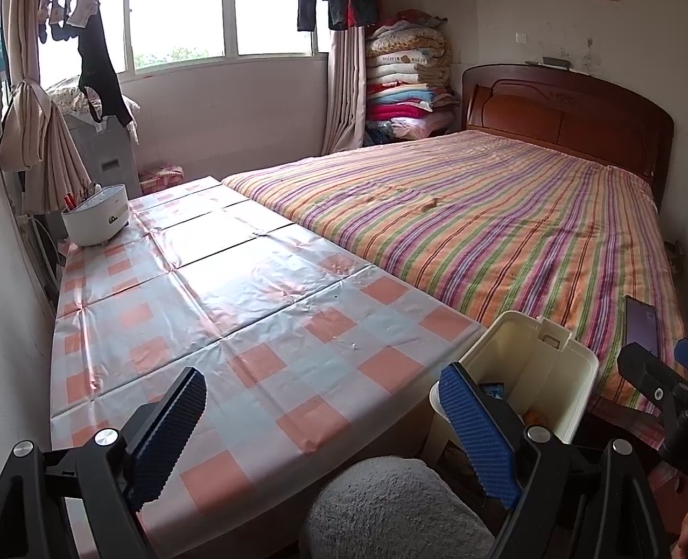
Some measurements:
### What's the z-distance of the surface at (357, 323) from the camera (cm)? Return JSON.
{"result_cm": 44}

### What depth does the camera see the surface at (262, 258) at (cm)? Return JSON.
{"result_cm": 60}

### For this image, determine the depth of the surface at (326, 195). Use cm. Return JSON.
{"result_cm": 89}

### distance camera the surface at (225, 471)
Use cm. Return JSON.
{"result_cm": 25}

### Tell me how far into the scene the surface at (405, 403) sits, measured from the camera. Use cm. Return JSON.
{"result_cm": 34}

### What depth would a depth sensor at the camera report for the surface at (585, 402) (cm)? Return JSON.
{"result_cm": 29}

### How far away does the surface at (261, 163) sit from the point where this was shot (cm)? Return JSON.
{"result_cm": 243}

